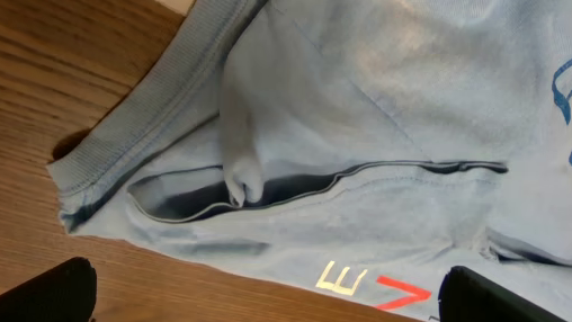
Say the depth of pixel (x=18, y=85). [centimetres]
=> Somewhere near 14.9 centimetres.
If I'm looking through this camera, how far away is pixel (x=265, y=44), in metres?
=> Estimated at 0.158 metres.
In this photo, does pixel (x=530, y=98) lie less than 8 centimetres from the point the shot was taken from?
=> no
